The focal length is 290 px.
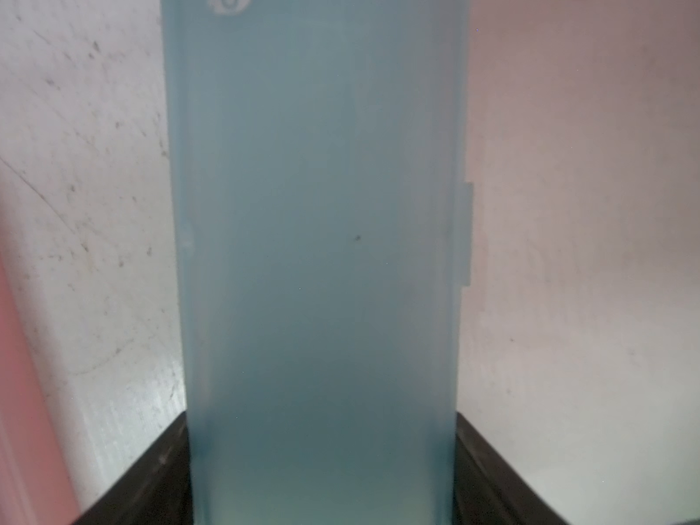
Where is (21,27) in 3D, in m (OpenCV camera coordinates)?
(-0.103, -0.069, 0.085)

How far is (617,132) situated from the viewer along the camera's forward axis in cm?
11.0

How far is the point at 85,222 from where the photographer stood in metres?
0.093

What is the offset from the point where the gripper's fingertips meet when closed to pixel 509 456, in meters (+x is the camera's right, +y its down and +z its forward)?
(0.067, 0.019, 0.022)

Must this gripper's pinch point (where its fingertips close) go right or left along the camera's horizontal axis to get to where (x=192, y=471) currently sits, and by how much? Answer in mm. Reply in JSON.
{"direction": "left", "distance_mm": 38}

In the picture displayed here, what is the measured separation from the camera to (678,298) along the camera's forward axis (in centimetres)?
11.8

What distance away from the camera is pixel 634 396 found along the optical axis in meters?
0.120

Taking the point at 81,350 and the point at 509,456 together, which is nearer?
the point at 81,350

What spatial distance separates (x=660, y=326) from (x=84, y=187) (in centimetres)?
21.1

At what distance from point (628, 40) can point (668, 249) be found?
70 millimetres

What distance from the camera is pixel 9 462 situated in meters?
0.093

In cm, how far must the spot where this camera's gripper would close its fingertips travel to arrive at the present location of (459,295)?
6.1

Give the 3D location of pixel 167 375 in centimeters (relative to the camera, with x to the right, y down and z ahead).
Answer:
(-6.5, 3.7, 10.1)

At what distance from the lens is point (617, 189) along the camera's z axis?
0.366 ft

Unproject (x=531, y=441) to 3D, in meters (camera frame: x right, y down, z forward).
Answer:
(0.069, 0.064, 0.118)

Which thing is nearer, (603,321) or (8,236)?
(8,236)

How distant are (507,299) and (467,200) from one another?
3.7 cm

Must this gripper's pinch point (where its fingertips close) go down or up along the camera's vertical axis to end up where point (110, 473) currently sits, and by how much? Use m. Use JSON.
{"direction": "down", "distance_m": 0.021}

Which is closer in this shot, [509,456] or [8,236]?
[8,236]

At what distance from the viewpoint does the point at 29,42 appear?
3.38 inches

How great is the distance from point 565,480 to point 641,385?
0.045 metres

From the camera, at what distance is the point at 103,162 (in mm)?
92

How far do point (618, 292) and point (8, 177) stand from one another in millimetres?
216

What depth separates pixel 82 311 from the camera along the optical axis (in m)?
0.095

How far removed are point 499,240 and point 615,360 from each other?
64 millimetres
